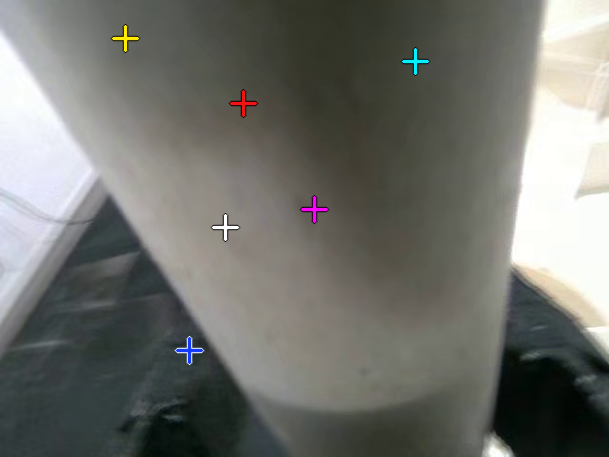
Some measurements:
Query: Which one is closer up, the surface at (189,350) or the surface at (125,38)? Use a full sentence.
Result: Comparing the surface at (189,350) with the surface at (125,38), the nearer to the camera is the surface at (125,38).
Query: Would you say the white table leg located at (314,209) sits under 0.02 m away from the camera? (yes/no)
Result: no
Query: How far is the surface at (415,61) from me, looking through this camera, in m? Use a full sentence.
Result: In camera coordinates, the surface at (415,61) has a depth of 0.038 m.
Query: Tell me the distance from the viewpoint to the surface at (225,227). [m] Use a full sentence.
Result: The surface at (225,227) appears at a camera distance of 0.045 m.
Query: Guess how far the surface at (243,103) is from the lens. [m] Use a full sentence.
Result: The surface at (243,103) has a depth from the camera of 0.038 m.
